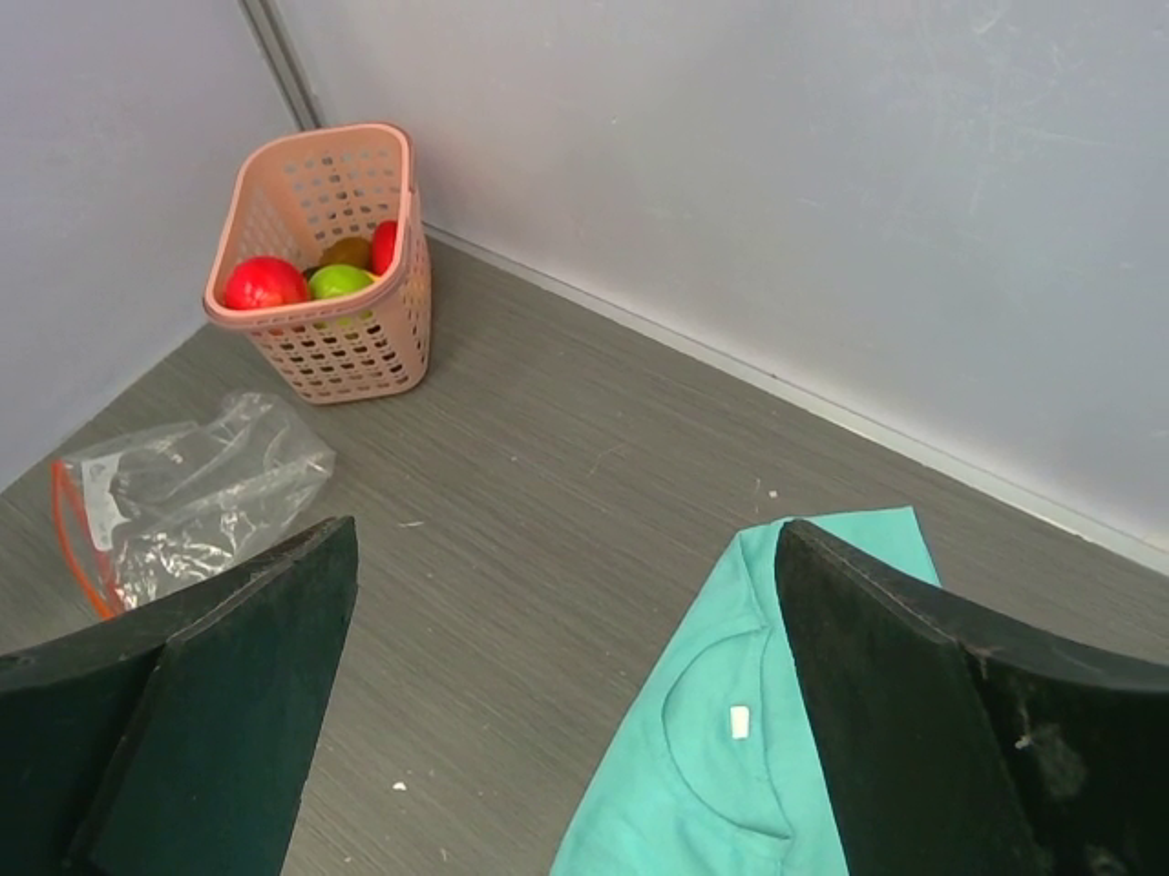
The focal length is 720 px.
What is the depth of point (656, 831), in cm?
54.3
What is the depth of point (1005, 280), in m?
0.540
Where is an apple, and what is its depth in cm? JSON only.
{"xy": [262, 281], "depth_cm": 68.1}
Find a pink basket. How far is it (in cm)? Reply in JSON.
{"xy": [315, 190], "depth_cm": 85.4}
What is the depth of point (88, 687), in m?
0.068
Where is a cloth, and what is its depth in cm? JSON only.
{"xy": [687, 798], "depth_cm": 55.4}
